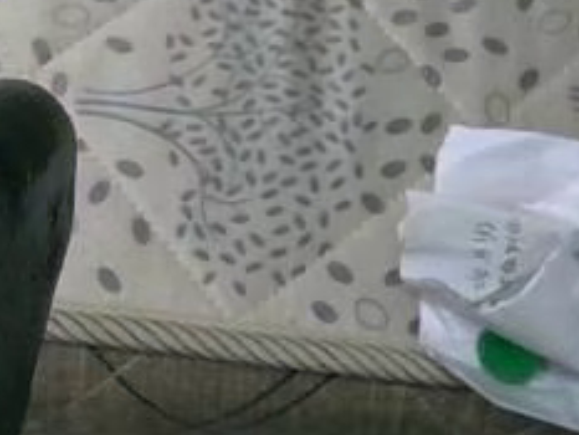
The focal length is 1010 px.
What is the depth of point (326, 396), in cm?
31.1
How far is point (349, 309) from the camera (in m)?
0.312
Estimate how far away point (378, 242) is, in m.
0.319
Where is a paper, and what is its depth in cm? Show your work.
Pixel: (520, 249)
Edges: (500, 129), (571, 429)
Size in pixels = √((571 − 500)² + (429 − 129)²) = 308 px
Real size ≈ 9.1 cm
Depth = focal length × real size / size in pixels = 1010 × 9.1 / 308 = 29.8 cm
